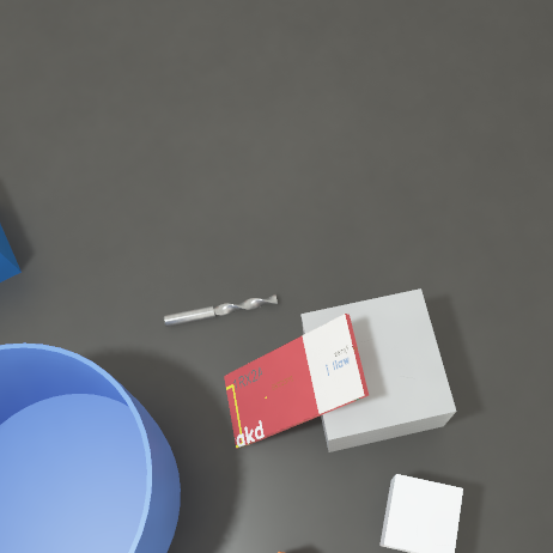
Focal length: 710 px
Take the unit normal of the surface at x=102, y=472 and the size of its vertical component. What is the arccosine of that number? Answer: 0 deg
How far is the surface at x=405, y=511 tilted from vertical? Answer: 90 deg
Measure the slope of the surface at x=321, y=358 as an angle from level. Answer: 44 deg
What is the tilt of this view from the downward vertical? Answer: 22 deg
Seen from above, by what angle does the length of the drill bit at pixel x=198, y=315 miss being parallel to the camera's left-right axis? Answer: 10 deg
